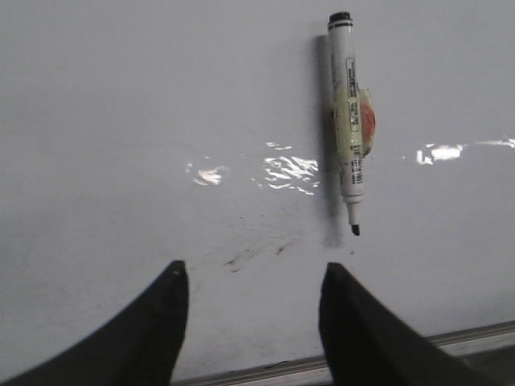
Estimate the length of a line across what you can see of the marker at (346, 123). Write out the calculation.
True span ≈ 1.5 cm
Opposite edges: (335, 125), (360, 122)
Span in the image = sqrt((360 - 335)^2 + (125 - 122)^2) = 25 px
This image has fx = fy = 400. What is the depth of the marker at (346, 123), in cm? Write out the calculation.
Depth = focal length * true span / span in the image = 400 * 1.5 / 25 = 24.0 cm
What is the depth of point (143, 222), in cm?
24.1
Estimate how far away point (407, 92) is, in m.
0.272
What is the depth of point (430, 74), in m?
0.275
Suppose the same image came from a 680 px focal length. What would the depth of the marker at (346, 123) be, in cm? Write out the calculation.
Depth = focal length * true span / span in the image = 680 * 1.5 / 25 = 40.8 cm
